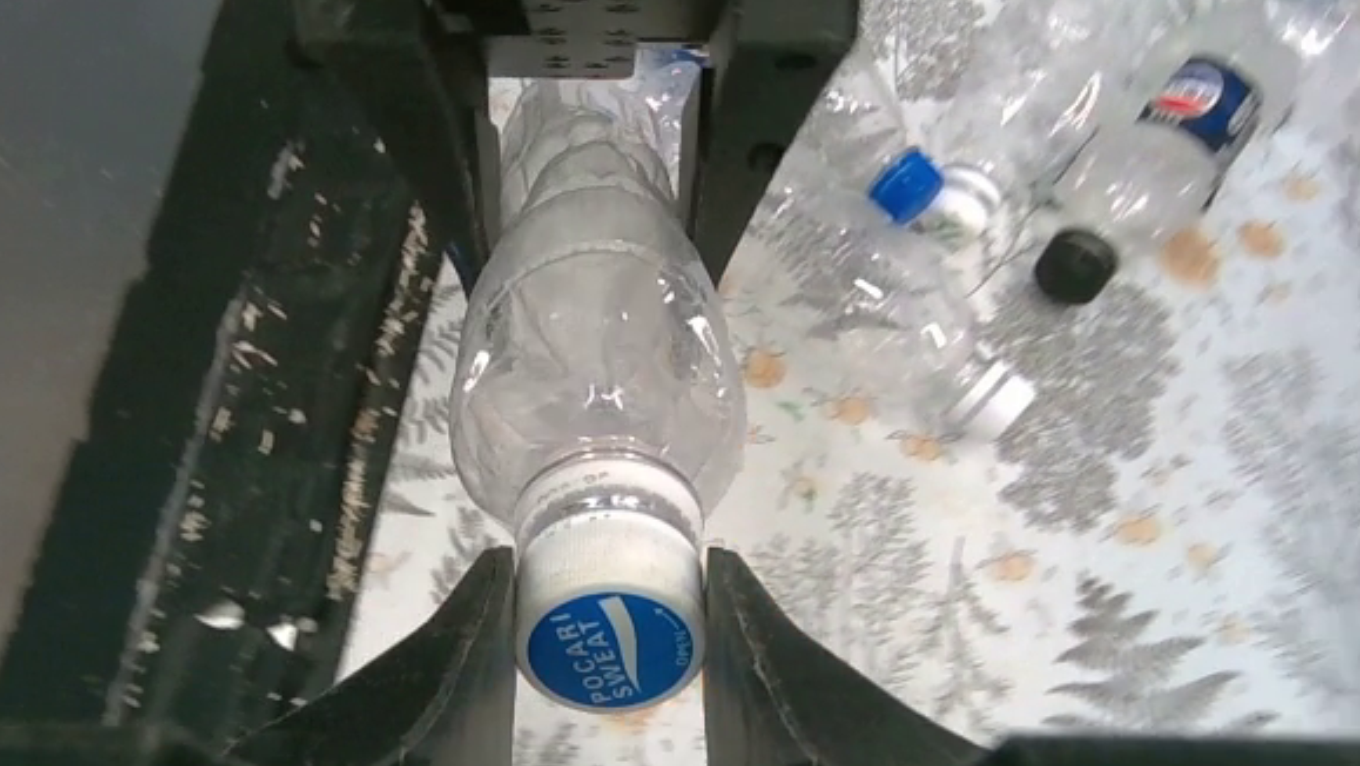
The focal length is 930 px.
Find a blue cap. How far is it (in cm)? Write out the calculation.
Position in the image: (910, 186)
Opposite edges: (884, 209), (931, 163)
Apparent span = √((931 − 884)² + (209 − 163)²) = 66 px
True span ≈ 2.8 cm
Depth = focal length × true span ÷ apparent span = 930 × 2.8 ÷ 66 = 39.5 cm
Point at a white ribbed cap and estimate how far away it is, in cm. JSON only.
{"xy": [611, 579], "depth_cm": 12.8}
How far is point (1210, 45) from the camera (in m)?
0.404
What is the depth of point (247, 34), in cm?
48.2
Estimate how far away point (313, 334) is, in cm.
42.6
